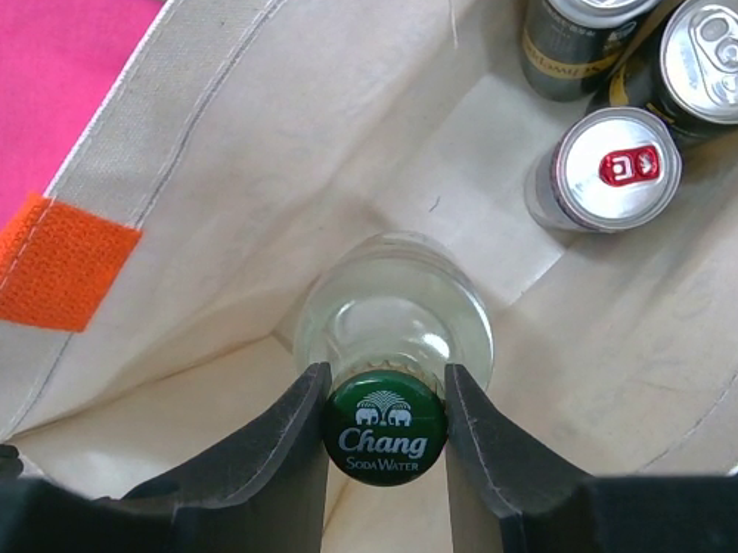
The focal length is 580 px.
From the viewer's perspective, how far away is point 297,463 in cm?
8.4

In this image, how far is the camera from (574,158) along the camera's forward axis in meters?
0.244

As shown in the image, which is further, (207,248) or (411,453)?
(207,248)

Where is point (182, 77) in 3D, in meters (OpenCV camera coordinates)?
(-0.052, -0.056, 0.168)

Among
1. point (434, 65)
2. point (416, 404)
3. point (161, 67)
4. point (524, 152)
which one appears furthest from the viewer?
point (524, 152)

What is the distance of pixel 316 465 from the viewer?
83 millimetres

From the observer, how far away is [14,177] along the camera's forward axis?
0.402m

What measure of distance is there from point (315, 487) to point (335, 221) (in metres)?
0.290

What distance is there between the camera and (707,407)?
0.147m

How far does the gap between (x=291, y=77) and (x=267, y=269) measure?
14.5cm

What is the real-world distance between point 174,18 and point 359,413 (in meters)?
0.118

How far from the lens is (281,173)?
0.223 m

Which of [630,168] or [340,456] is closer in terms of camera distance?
[340,456]

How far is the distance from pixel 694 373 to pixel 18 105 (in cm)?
42.3

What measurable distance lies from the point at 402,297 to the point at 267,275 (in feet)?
0.569

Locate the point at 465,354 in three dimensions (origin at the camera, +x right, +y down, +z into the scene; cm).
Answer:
(2.9, 2.3, 16.9)

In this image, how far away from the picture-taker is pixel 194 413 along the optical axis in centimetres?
27.4

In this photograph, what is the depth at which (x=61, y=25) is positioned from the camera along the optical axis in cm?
38.7

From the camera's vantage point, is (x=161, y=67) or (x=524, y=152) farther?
(x=524, y=152)

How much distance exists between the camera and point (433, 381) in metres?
0.127

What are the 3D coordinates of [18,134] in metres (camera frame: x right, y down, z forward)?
(-0.229, -0.093, 0.398)

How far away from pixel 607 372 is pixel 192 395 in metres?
0.194

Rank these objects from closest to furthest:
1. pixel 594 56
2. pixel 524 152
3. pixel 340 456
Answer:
pixel 340 456 → pixel 594 56 → pixel 524 152
